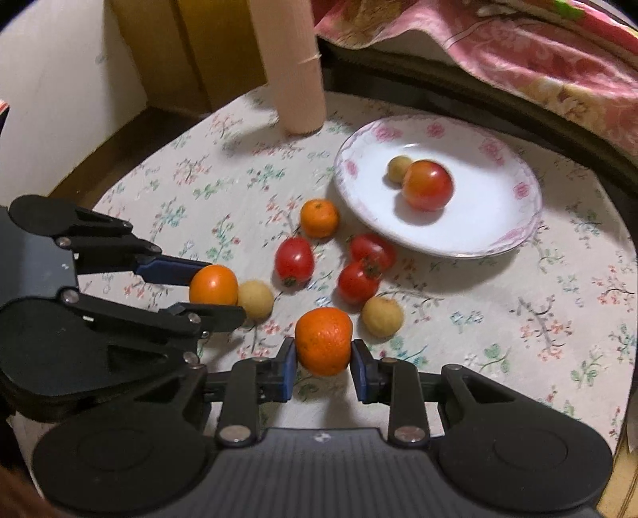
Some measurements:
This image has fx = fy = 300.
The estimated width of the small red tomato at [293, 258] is 2.8 cm.
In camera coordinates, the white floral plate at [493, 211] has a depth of 22.5 cm.
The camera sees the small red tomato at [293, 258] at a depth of 20.6 cm.
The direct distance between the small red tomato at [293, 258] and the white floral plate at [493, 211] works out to 17.5 cm.
